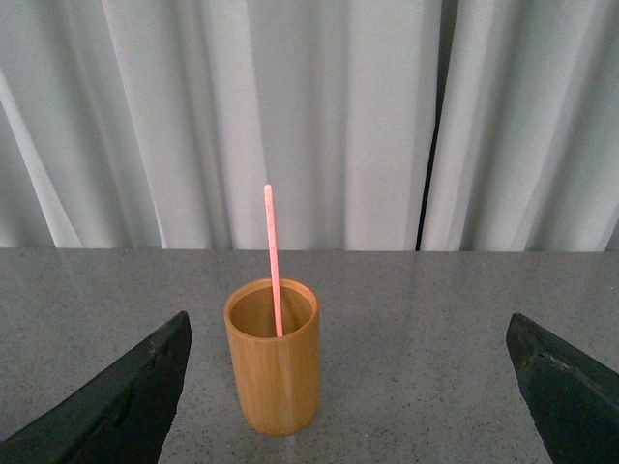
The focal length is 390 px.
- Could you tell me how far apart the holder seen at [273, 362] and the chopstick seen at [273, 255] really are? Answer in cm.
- Approximately 9.3 centimetres
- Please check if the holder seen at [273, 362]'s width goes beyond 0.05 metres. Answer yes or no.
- Yes
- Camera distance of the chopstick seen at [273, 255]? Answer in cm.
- Approximately 34.8 centimetres
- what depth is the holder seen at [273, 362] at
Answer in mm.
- Approximately 308 millimetres
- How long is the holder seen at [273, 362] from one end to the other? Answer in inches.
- Approximately 5.6 inches
